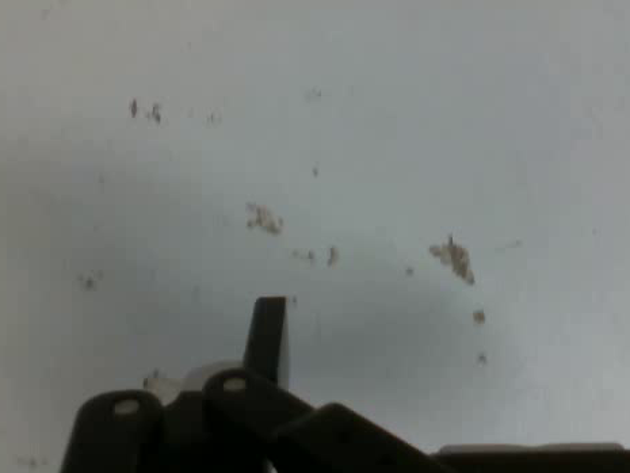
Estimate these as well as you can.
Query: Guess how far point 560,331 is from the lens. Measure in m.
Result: 0.315 m
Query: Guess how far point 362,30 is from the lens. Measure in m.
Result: 0.334 m
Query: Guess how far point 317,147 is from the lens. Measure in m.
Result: 0.330 m
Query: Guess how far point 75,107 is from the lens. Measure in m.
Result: 0.337 m
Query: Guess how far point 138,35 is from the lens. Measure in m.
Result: 0.339 m
